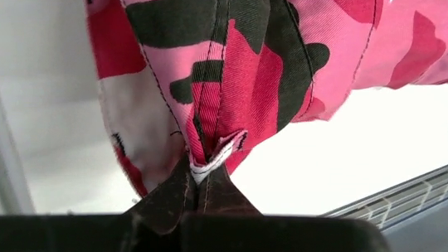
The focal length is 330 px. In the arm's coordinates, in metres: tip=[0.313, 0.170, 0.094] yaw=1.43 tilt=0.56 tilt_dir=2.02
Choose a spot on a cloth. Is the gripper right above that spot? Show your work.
Cloth: pixel (232, 55)
Spot straight below the gripper: (152, 90)
Gap right in the picture ~ 0.012 m
Gap up in the picture ~ 0.048 m
Picture right, in the arm's axes = (cos(yaw), sin(yaw)) = (cos(1.43), sin(1.43)) = (0.140, 0.990)
Picture up, in the arm's axes = (-sin(yaw), cos(yaw)) = (-0.990, 0.140)
Move = gap right * picture right + gap up * picture up = 0.012 * (0.140, 0.990) + 0.048 * (-0.990, 0.140) = (-0.046, 0.019) m
New position = tip + move = (0.313, 0.170) + (-0.046, 0.019) = (0.267, 0.189) m
Distance to move = sqrt((-0.046)**2 + 0.019**2) = 0.050 m
Lined up (within 0.02 m)? 0.050 >= 0.02, so no
